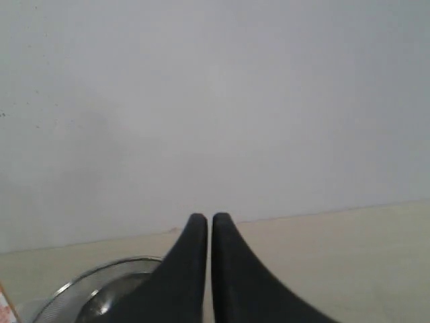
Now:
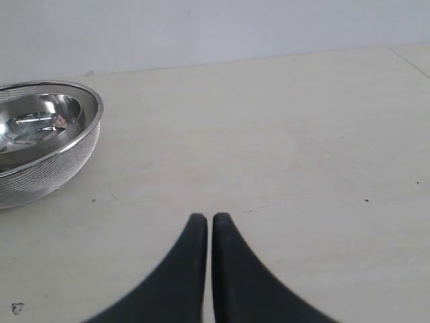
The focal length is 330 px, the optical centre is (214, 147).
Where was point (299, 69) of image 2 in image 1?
[375, 234]
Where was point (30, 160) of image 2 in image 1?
out of view
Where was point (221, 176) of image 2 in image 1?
out of view
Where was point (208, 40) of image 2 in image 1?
[278, 203]
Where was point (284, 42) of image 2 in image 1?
[354, 204]
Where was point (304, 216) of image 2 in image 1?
out of view
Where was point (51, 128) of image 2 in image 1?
hidden
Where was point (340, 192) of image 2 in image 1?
out of view
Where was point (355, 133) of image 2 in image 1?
out of view
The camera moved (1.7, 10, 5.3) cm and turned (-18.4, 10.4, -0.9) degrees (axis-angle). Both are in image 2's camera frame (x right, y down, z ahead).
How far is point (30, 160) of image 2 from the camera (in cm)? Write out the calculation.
Match in image 1: out of view, so can't triangulate
Depth by eye ≈ 35.8 cm
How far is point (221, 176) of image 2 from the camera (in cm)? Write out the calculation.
Match in image 1: out of view, so can't triangulate
Depth by eye ≈ 39.2 cm
